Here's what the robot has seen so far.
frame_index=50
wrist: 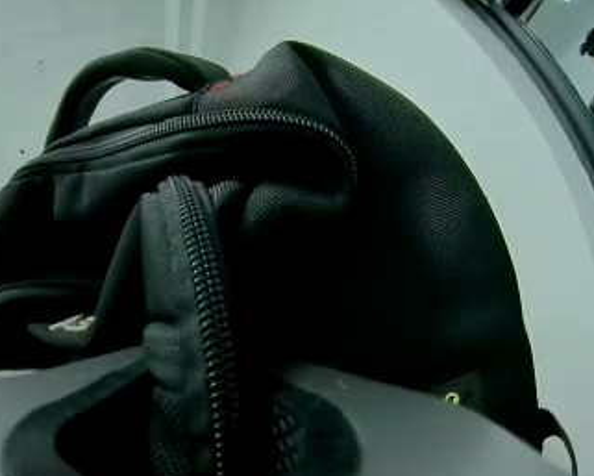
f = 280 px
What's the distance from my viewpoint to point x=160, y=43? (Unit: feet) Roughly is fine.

6

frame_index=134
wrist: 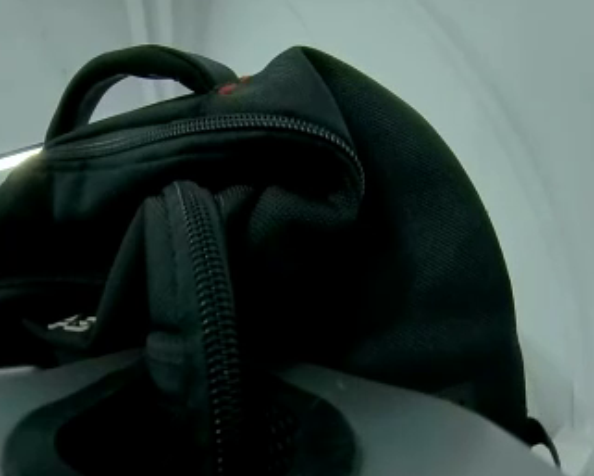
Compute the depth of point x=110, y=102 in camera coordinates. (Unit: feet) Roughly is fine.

7

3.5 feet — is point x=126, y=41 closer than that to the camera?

No.

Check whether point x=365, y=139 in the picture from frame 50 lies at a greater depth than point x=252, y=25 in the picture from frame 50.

No.

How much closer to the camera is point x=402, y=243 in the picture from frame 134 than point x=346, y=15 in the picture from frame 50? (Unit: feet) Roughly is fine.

3

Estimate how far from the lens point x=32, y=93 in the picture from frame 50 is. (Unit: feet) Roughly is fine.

5

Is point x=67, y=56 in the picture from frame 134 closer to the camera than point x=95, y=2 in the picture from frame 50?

No.

